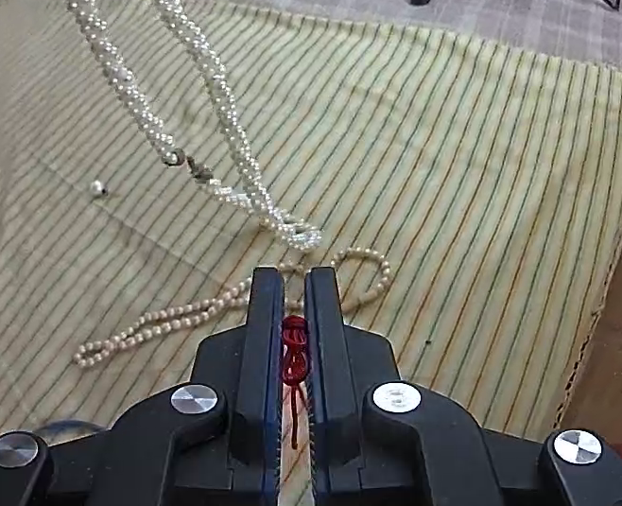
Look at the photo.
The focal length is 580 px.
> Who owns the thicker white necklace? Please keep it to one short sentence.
I can't tell who owns it from the photo.
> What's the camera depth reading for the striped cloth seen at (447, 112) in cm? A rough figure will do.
33
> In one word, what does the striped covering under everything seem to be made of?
Fabric
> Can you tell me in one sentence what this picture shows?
A black gripper points toward a small bundle of red cord and some pearl-like bead strands lying on a striped cloth.
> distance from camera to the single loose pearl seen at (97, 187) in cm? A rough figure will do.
32
